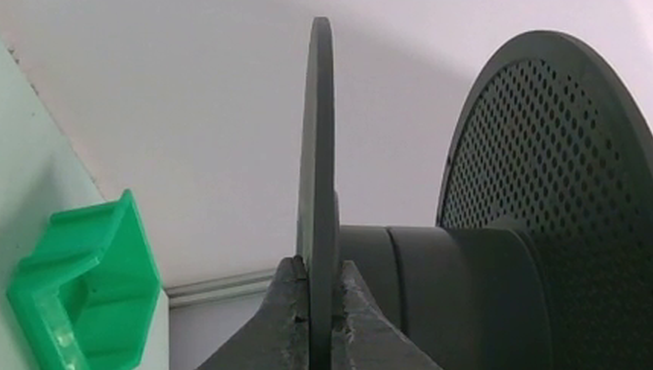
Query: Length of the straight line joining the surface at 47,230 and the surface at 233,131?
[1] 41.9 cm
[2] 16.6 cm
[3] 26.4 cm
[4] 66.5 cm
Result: [3]
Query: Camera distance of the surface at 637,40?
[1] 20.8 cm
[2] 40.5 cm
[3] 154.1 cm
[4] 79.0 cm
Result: [4]
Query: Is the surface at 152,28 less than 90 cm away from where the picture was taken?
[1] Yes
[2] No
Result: [1]
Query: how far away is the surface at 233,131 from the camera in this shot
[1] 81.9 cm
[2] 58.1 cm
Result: [1]
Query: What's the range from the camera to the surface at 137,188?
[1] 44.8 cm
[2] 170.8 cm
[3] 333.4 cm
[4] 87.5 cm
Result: [4]
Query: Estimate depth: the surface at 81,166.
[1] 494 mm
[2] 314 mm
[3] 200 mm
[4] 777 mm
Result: [4]
